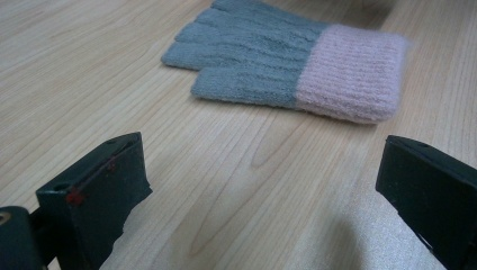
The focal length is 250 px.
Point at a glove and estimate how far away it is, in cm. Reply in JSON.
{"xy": [273, 59], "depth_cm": 15.9}
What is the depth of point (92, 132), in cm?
14.8
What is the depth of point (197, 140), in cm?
14.0
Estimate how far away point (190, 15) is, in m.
0.228
